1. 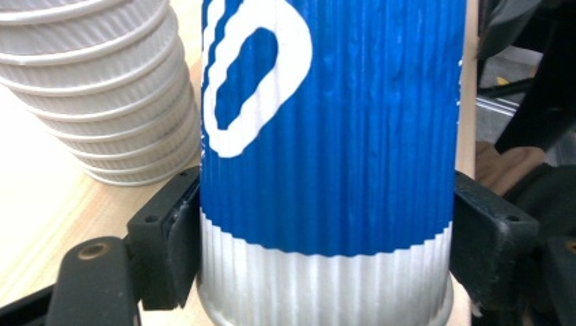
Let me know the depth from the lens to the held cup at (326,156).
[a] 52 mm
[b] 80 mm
a
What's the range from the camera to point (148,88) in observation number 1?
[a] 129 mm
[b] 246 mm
a
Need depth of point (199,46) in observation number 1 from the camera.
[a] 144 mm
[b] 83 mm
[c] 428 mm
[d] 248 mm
d
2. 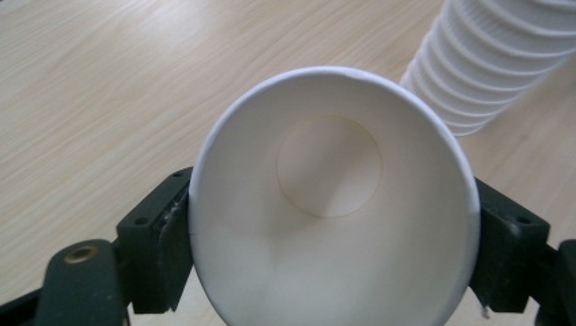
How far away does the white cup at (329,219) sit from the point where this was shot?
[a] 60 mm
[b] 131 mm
b
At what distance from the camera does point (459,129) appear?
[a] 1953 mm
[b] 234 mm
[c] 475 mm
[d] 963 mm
b
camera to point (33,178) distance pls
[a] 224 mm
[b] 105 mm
a
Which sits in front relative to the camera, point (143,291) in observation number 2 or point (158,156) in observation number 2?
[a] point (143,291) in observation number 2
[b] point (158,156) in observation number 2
a
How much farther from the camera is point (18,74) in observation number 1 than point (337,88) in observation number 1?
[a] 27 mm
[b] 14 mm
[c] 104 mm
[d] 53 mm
d
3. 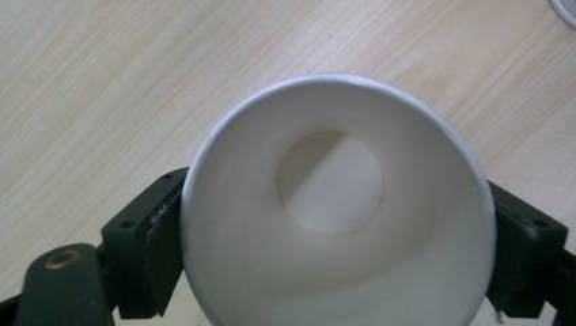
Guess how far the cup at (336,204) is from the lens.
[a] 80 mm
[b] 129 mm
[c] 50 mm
b
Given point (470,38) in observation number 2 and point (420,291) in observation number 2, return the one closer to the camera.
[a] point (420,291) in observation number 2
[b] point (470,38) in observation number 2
a
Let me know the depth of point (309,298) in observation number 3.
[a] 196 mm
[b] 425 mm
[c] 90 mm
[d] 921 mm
c
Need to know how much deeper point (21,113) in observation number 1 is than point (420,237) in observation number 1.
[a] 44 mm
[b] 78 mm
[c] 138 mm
c
